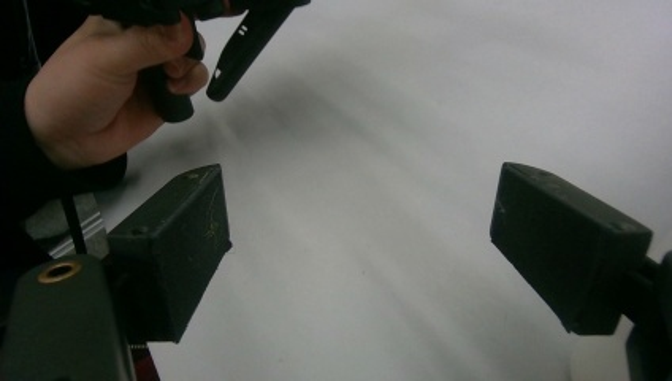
Find the depth of the surface at [531, 72].
1) 20.2 inches
2) 9.8 inches
3) 41.5 inches
4) 4.8 inches
2) 9.8 inches

What's the distance to the surface at [137, 116] from the camera position?
1) 9.4 inches
2) 15.7 inches
1) 9.4 inches

Which one is closer to the lens, the case near [241, 43] or the surface at [343, 35], in this image?
1) the case near [241, 43]
2) the surface at [343, 35]
1) the case near [241, 43]

Compare the depth of the surface at [140, 19] and the surface at [38, 89]. Which is farther?
1) the surface at [38, 89]
2) the surface at [140, 19]
1) the surface at [38, 89]

